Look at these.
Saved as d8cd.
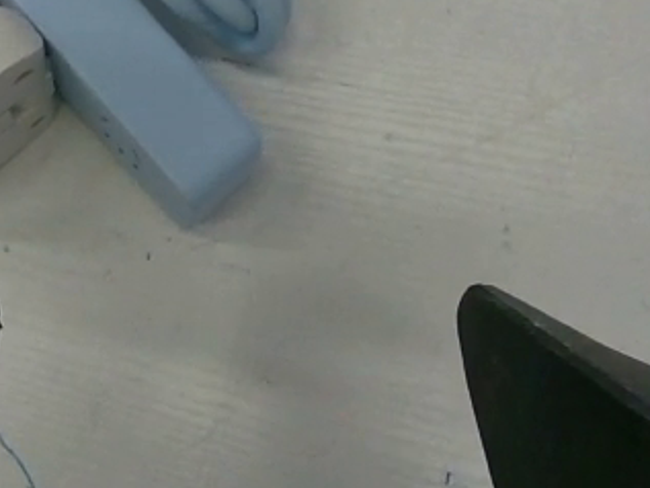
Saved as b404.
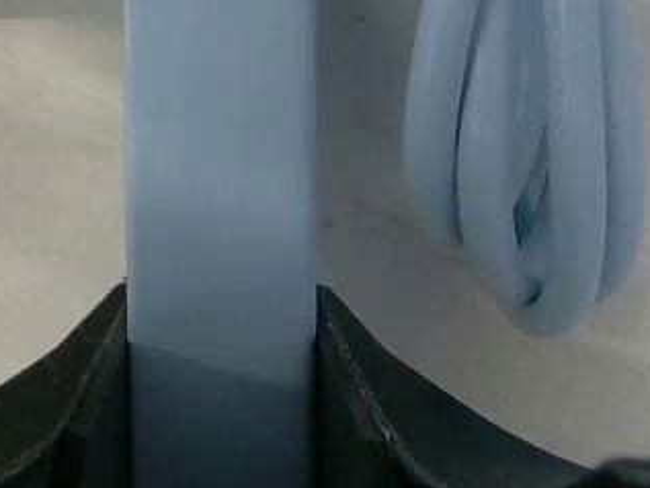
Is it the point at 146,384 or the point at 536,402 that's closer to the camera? the point at 146,384
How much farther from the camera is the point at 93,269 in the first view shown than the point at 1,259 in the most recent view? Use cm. 5.7 cm
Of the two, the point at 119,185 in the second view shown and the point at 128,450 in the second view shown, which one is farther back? the point at 119,185 in the second view shown
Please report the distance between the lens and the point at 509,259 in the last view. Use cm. 12.2 cm
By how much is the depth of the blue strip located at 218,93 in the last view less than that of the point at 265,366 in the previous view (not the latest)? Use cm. 14.5 cm
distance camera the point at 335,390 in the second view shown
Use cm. 10.6 cm
